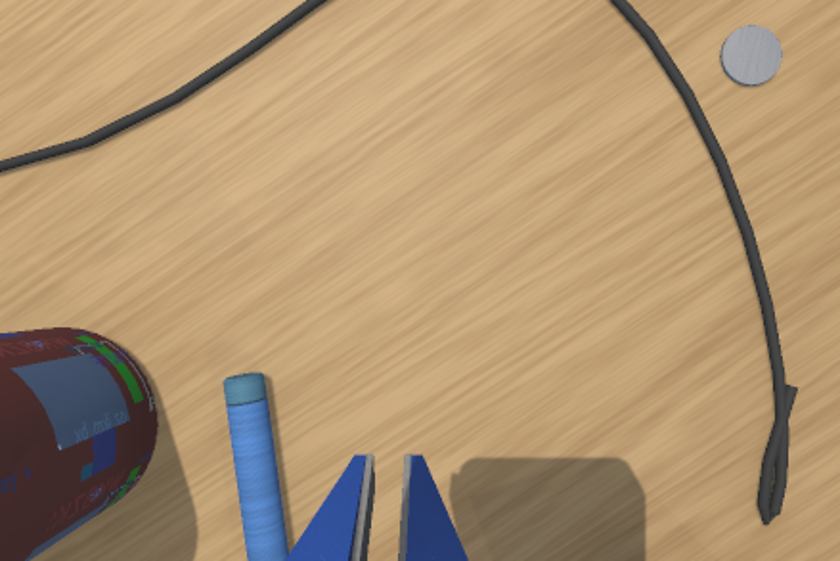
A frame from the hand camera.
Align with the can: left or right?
left
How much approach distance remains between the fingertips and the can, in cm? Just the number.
0.9
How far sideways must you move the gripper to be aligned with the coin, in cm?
13.2 to the right
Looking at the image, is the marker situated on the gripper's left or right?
left
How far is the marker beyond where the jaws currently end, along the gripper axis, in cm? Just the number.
4.4
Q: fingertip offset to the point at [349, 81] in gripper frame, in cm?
2.1 to the left, 7.9 up, 12.4 forward
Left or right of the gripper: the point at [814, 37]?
right
